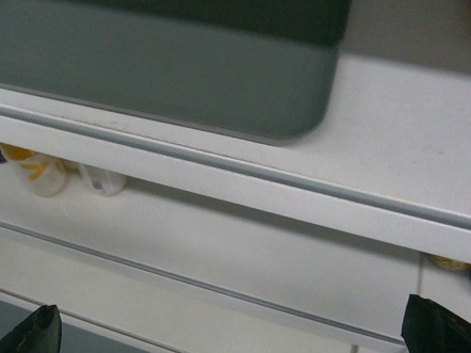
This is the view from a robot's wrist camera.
TCP vertical move in camera frame for the tray at x=152, y=36: up
the tray at x=152, y=36 offset from the jaw tips along pointing direction: 33.0 cm
hand lateral shift for the tray at x=152, y=36: left: 4.6 cm
